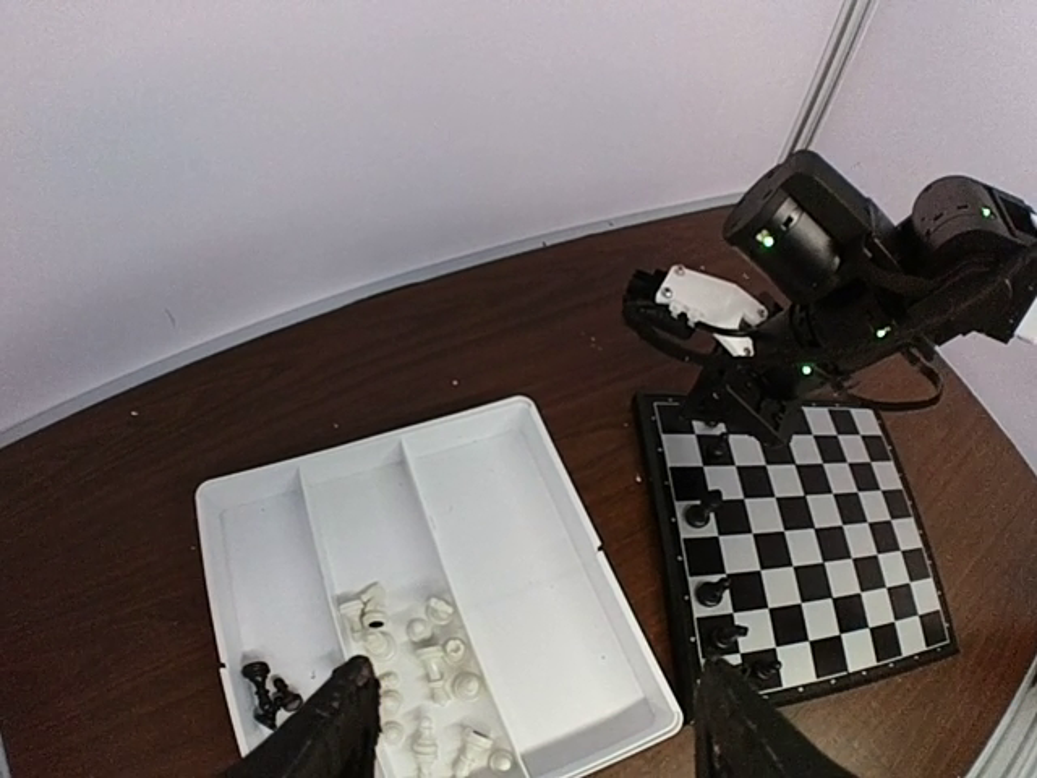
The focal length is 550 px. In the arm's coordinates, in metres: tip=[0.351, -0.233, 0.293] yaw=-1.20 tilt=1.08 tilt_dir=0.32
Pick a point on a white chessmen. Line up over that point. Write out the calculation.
White chessmen: pixel (477, 744)
Where the gripper would land: (492, 740)
Offset right in the image ≈ -0.009 m
Offset up in the image ≈ -0.003 m
Image right, in the arm's axes = (cos(yaw), sin(yaw)) = (cos(-1.20), sin(-1.20)) = (0.362, -0.932)
Image up, in the arm's axes = (-sin(yaw), cos(yaw)) = (0.932, 0.362)
Move = offset right · image right + offset up · image up = -0.009 · (0.362, -0.932) + (-0.003) · (0.932, 0.362) = (-0.006, 0.007) m
New position = tip + move = (0.351, -0.233) + (-0.006, 0.007) = (0.345, -0.226) m
Distance to move = √((-0.006)² + 0.007²) = 0.009 m
Lined up already (within 0.02 m)? 0.009 < 0.02, so yes
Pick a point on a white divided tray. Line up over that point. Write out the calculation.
White divided tray: pixel (459, 509)
Where the gripper would land: (492, 740)
Offset right in the image ≈ -0.032 m
Offset up in the image ≈ 0.170 m
Image right, in the arm's axes = (cos(yaw), sin(yaw)) = (cos(-1.20), sin(-1.20)) = (0.362, -0.932)
Image up, in the arm's axes = (-sin(yaw), cos(yaw)) = (0.932, 0.362)
Move = offset right · image right + offset up · image up = -0.032 · (0.362, -0.932) + 0.170 · (0.932, 0.362) = (0.147, 0.091) m
New position = tip + move = (0.351, -0.233) + (0.147, 0.091) = (0.498, -0.142) m
Distance to move = √(0.147² + 0.091²) = 0.173 m
Lined up already (within 0.02 m)? 0.173 ≥ 0.02, so no
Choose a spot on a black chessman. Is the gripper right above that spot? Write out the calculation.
Black chessman: pixel (710, 592)
Where the gripper would land: (492, 740)
Offset right in the image ≈ 0.155 m
Offset up in the image ≈ 0.104 m
Image right, in the arm's axes = (cos(yaw), sin(yaw)) = (cos(-1.20), sin(-1.20)) = (0.362, -0.932)
Image up, in the arm's axes = (-sin(yaw), cos(yaw)) = (0.932, 0.362)
Move = offset right · image right + offset up · image up = 0.155 · (0.362, -0.932) + 0.104 · (0.932, 0.362) = (0.153, -0.107) m
New position = tip + move = (0.351, -0.233) + (0.153, -0.107) = (0.504, -0.340) m
Distance to move = √(0.153² + (-0.107)²) = 0.187 m
Lined up (within 0.02 m)? 0.187 ≥ 0.02, so no
